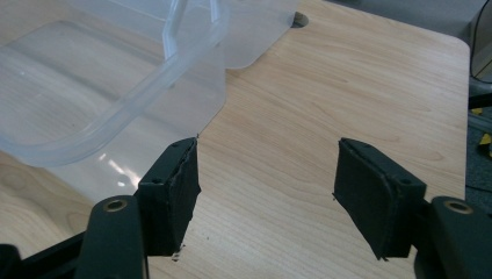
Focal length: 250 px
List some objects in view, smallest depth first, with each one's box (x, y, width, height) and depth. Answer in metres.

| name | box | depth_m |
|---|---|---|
| clear plastic container | [48, 44, 177, 157] | 0.234 |
| clear plastic container | [224, 0, 74, 69] | 0.302 |
| clear plastic container | [0, 0, 229, 167] | 0.307 |

